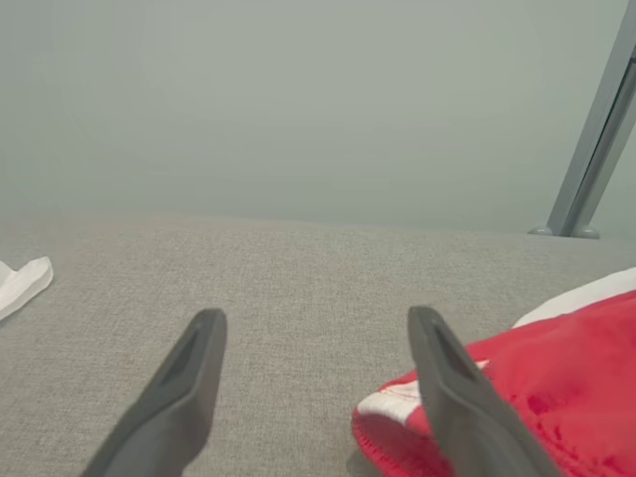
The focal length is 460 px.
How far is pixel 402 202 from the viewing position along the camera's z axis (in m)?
0.670

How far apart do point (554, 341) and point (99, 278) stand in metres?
0.262

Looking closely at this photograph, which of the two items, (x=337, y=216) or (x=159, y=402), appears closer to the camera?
(x=159, y=402)

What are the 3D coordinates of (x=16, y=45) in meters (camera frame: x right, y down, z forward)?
(-0.362, -0.231, 0.568)

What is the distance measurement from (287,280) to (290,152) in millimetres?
373

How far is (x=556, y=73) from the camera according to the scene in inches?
23.11

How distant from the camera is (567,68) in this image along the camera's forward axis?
585 mm

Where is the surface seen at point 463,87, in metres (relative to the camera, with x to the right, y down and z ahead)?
(0.183, -0.190, 0.595)

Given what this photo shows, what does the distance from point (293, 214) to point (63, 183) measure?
1.068 ft

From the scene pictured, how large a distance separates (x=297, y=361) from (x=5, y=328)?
0.524 feet

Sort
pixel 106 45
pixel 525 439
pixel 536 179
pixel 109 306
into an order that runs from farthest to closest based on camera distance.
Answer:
pixel 536 179
pixel 106 45
pixel 109 306
pixel 525 439

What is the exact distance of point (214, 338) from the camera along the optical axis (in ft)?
0.307

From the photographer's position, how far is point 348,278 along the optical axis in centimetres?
30.0

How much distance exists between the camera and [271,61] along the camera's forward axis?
1.906 feet

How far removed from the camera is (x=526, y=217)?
2.246 ft

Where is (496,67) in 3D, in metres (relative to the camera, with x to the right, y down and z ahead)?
(0.222, -0.211, 0.585)

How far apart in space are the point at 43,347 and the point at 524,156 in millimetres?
614

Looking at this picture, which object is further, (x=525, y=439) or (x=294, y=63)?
(x=294, y=63)

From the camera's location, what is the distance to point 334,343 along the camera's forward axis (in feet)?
0.775

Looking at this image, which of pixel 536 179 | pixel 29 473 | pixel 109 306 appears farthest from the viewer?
pixel 536 179

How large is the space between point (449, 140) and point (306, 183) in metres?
0.201

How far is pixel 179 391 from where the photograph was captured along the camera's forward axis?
0.252 ft

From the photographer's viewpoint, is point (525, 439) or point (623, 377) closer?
point (525, 439)
